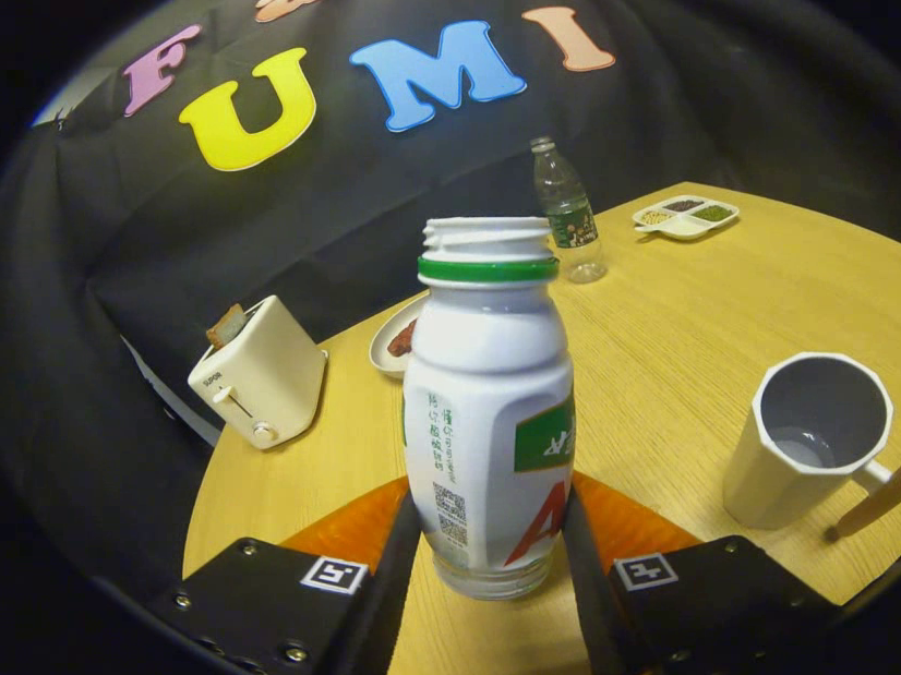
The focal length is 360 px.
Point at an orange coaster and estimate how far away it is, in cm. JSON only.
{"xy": [350, 528], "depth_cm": 9.1}
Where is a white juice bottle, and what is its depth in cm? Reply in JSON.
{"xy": [487, 409], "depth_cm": 8.4}
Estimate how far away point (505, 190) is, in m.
0.72
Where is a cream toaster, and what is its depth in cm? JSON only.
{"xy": [259, 373], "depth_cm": 34.5}
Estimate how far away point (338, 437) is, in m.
0.37
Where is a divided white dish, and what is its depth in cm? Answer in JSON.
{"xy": [685, 215], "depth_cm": 55.8}
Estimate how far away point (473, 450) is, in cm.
8.7
